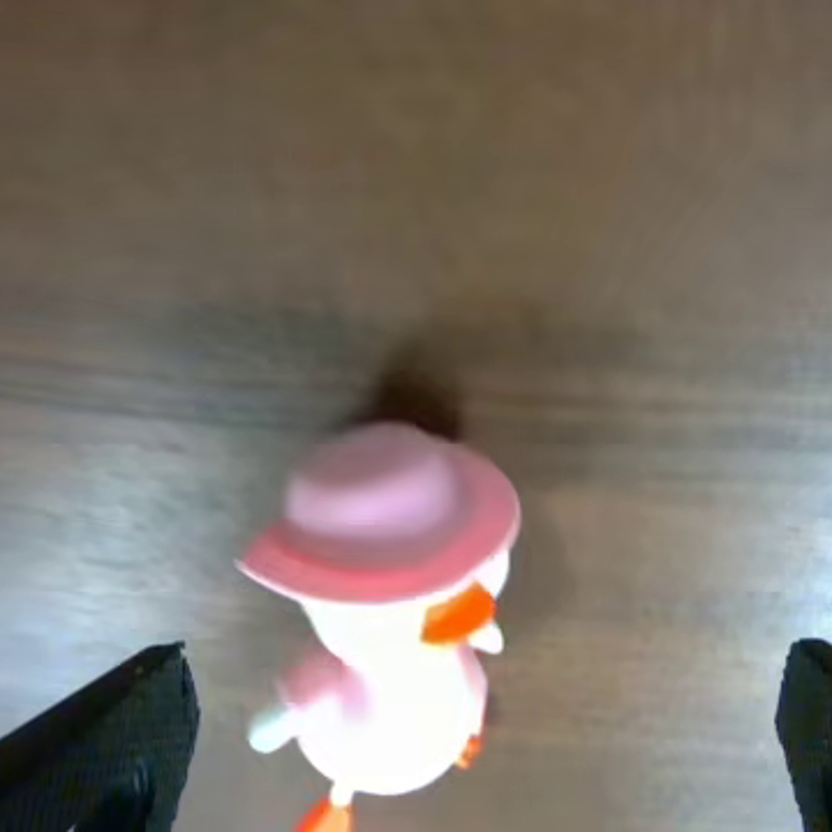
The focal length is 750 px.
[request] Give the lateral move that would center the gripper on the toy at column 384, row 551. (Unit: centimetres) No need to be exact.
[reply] 2 centimeters to the left
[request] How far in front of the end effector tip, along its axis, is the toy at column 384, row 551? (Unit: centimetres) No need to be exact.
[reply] 6 centimeters
